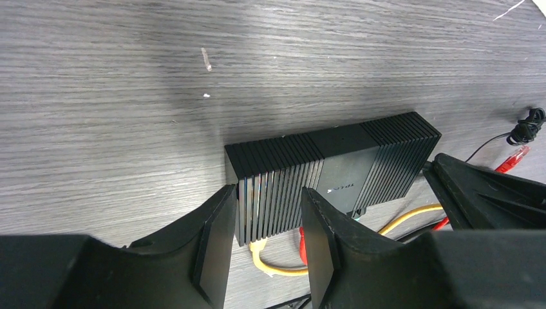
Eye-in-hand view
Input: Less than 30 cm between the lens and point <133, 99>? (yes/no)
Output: Yes.
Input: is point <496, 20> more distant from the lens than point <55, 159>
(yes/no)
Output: Yes.
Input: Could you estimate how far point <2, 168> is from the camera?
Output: Approx. 12.0 cm.
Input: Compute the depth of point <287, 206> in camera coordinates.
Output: Approx. 17.3 cm.
